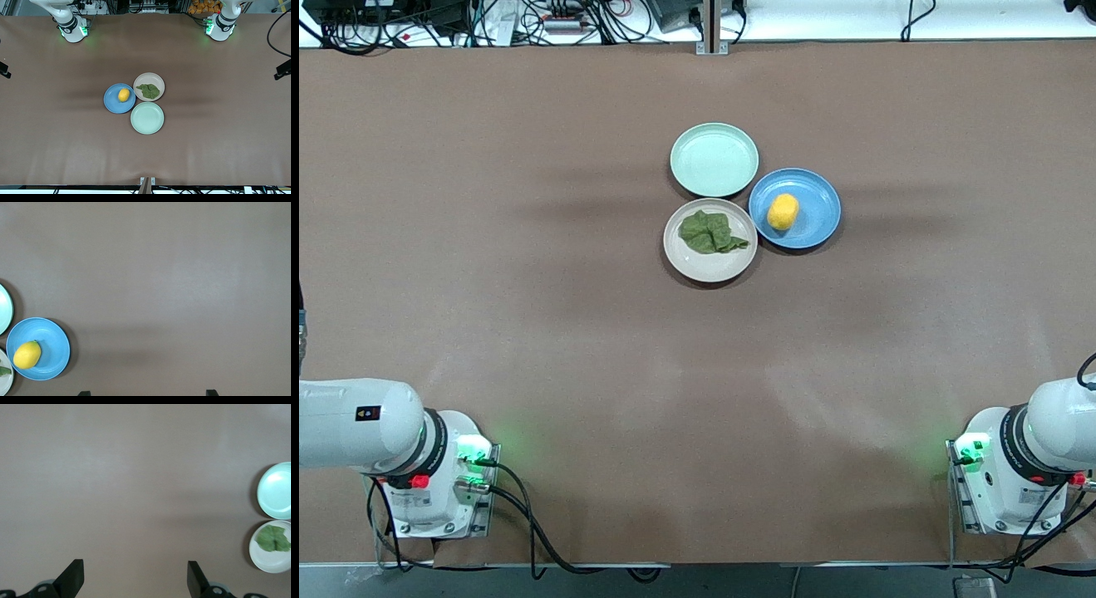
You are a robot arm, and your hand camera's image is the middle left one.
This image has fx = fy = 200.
Operator: Would you say the blue plate located at (54, 346) is wider than 400 millimeters? Write 1 for yes and 0 for no.
Robot: 0
